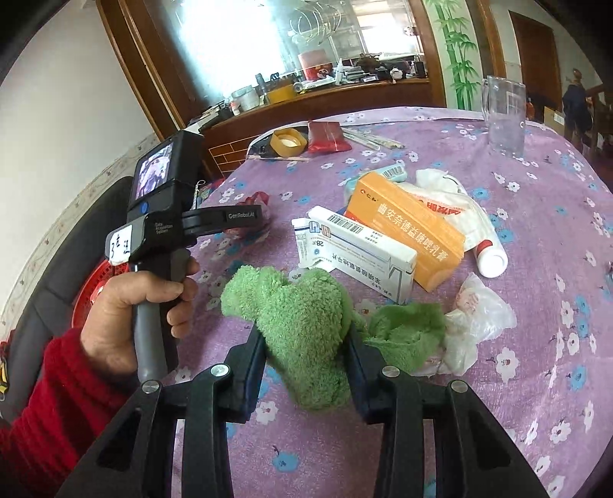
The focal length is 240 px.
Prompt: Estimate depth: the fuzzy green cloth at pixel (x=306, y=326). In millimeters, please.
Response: 98

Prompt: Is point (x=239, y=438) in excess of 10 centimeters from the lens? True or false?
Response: true

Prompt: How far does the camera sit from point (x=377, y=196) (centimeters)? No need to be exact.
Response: 17

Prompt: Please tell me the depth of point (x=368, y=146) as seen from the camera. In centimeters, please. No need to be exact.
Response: 41

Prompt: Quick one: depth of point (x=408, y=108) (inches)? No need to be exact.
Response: 18

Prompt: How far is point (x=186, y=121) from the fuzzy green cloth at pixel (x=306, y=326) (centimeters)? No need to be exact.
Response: 140

